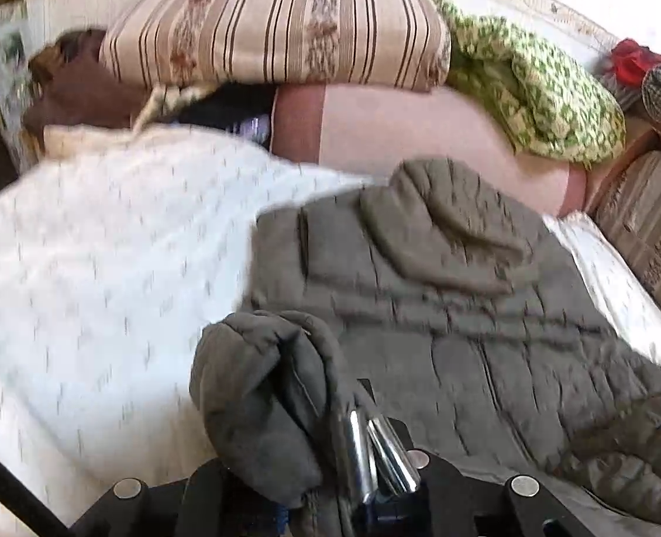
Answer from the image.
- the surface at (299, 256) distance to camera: 15.4 in
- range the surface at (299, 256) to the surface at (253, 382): 12.5 in
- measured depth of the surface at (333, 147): 28.4 in
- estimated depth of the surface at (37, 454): 7.8 in
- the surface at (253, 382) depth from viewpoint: 3.0 in
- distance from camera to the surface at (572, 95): 23.3 in
